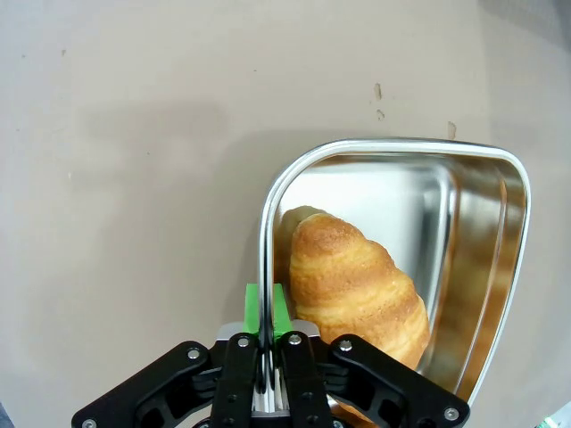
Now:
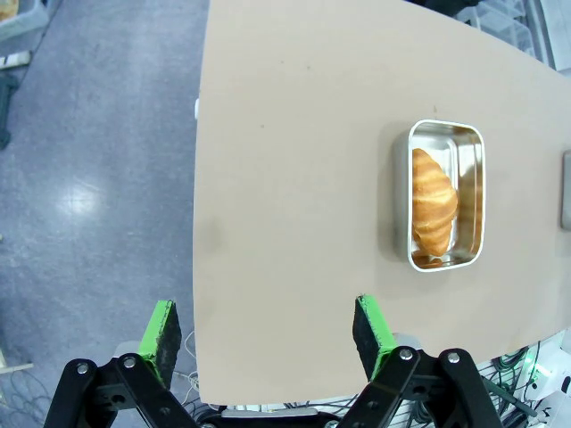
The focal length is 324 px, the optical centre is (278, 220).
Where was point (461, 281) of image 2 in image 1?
hidden
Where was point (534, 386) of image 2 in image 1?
out of view
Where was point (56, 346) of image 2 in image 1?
hidden
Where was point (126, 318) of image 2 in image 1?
hidden
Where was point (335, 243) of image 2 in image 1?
hidden
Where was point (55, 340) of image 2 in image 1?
hidden
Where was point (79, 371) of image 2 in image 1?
on the gripper
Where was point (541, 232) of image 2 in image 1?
out of view
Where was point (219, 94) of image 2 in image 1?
out of view
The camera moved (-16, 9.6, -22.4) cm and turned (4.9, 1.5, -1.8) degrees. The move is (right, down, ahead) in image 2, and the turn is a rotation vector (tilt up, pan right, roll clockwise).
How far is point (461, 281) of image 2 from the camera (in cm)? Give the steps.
In image 1: hidden, so can't triangulate
Estimated depth ≈ 44.9 cm
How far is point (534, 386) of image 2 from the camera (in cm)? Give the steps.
In image 1: out of view, so can't triangulate
Estimated depth ≈ 70.3 cm
